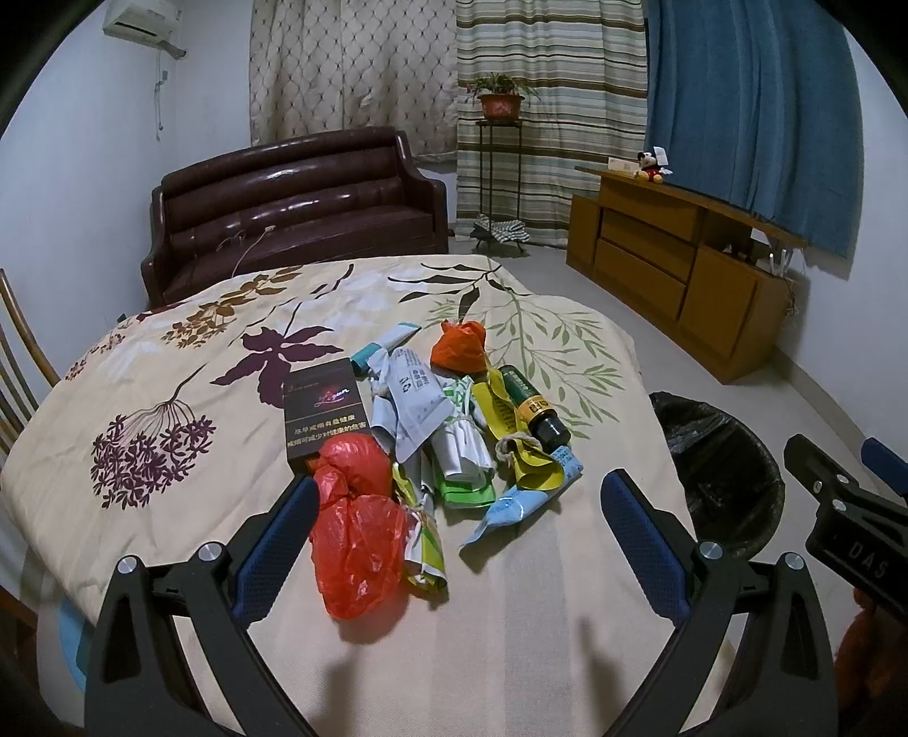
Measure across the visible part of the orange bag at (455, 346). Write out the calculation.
Actual size ≈ 3.8 cm
Endpoints: (434, 346), (484, 347)
Apparent size = sqrt((484 - 434)^2 + (347 - 346)^2) = 50 px
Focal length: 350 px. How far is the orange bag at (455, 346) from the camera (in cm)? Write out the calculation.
Distance = focal length * actual size / apparent size = 350 * 3.8 / 50 = 26.6 cm
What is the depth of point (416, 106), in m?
2.001
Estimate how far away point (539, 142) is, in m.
1.965
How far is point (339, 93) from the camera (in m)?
1.752
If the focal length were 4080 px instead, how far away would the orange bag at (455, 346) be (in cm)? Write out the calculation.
Distance = focal length * actual size / apparent size = 4080 * 3.8 / 50 = 310.1 cm
